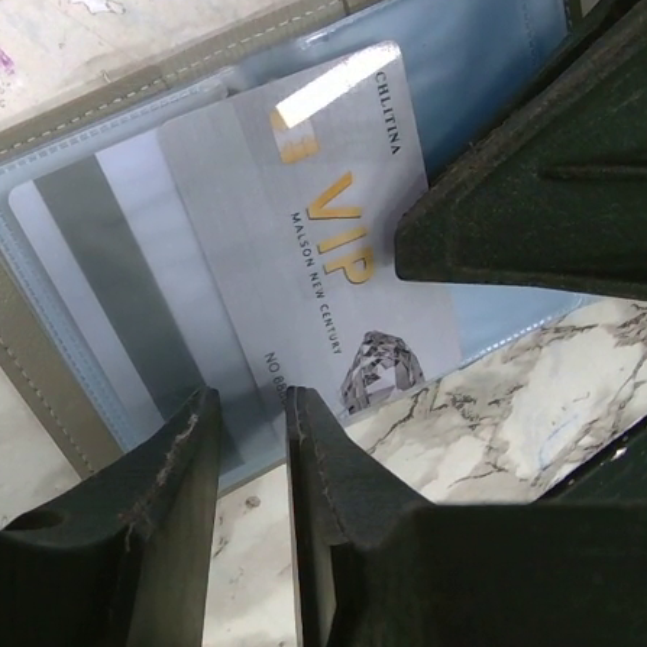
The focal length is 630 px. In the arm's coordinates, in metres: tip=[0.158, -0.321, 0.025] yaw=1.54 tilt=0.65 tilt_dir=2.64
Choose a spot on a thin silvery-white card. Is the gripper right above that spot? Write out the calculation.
Thin silvery-white card: at (300, 184)
Spot straight below the gripper: (248, 389)
Offset right in the image ~ 0.011 m
Offset up in the image ~ 0.050 m
Image right, in the arm's axes = (cos(yaw), sin(yaw)) = (cos(1.54), sin(1.54)) = (0.031, 1.000)
Image up, in the arm's axes = (-sin(yaw), cos(yaw)) = (-1.000, 0.031)
Move = offset right * image right + offset up * image up = 0.011 * (0.031, 1.000) + 0.050 * (-1.000, 0.031) = (-0.050, 0.013) m
Target = tip + move = (0.158, -0.321) + (-0.050, 0.013) = (0.108, -0.308) m
Length of the move = sqrt((-0.050)**2 + 0.013**2) = 0.052 m
Lined up (within 0.02 m)? 0.052 >= 0.02, so no
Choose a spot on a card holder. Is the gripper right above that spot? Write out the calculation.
Card holder: at (474, 18)
Spot straight below the gripper: (248, 389)
Offset right in the image ~ 0.054 m
Offset up in the image ~ 0.087 m
Image right, in the arm's axes = (cos(yaw), sin(yaw)) = (cos(1.54), sin(1.54)) = (0.031, 1.000)
Image up, in the arm's axes = (-sin(yaw), cos(yaw)) = (-1.000, 0.031)
Move = offset right * image right + offset up * image up = 0.054 * (0.031, 1.000) + 0.087 * (-1.000, 0.031) = (-0.085, 0.057) m
Target = tip + move = (0.158, -0.321) + (-0.085, 0.057) = (0.073, -0.264) m
Length of the move = sqrt((-0.085)**2 + 0.057**2) = 0.102 m
Lined up (within 0.02 m)? 0.102 >= 0.02, so no
